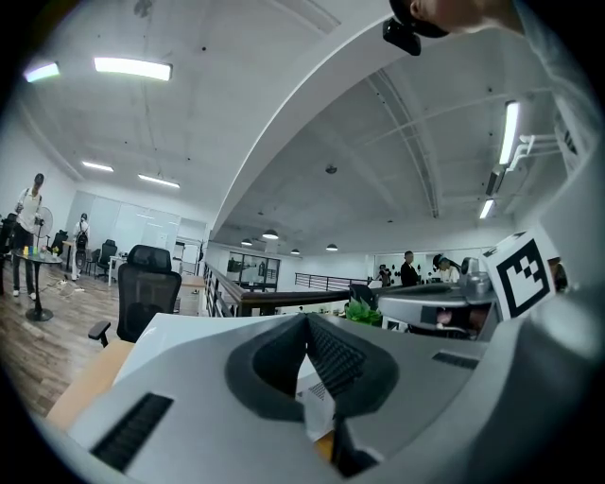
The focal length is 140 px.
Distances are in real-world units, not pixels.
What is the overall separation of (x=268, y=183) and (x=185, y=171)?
8.086ft

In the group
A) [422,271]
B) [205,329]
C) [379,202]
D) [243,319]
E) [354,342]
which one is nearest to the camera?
[354,342]

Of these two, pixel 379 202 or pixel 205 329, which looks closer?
pixel 205 329

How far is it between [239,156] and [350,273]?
4988 mm

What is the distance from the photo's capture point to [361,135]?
1.92 meters

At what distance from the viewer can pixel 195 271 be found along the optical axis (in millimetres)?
3572

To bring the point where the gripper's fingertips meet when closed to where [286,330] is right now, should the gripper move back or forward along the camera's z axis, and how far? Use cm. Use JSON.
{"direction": "back", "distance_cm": 3.0}

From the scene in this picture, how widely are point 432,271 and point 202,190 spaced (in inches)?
325.92

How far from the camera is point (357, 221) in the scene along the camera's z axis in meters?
4.72

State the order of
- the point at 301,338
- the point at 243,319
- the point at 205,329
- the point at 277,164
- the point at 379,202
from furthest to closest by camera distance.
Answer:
the point at 379,202, the point at 277,164, the point at 243,319, the point at 205,329, the point at 301,338

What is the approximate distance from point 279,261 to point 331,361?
5386 millimetres

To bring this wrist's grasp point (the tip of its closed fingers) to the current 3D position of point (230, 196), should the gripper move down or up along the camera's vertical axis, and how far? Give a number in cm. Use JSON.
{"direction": "up", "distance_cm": 73.4}

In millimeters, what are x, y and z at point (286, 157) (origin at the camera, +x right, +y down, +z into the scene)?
(-274, -1636, 2505)

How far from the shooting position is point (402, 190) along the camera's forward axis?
9.908 feet

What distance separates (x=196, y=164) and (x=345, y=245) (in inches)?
208.08

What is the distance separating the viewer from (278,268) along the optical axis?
5.29 m

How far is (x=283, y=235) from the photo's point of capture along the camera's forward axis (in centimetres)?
560.0

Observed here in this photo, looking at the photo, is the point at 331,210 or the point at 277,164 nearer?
the point at 277,164

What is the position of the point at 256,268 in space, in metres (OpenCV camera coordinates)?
(-1.680, 1.029, 5.194)

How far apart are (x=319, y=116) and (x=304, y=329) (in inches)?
99.71

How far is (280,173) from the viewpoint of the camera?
292.7cm

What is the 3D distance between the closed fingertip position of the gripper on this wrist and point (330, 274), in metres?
5.26

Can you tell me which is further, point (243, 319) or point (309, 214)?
point (309, 214)

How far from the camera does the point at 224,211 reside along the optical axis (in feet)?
8.14

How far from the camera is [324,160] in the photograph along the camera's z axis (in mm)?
2525

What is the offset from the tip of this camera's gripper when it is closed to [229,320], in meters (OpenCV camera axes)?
(-0.186, 0.144, 0.195)

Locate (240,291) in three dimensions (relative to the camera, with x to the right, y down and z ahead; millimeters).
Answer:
(-315, 260, 685)
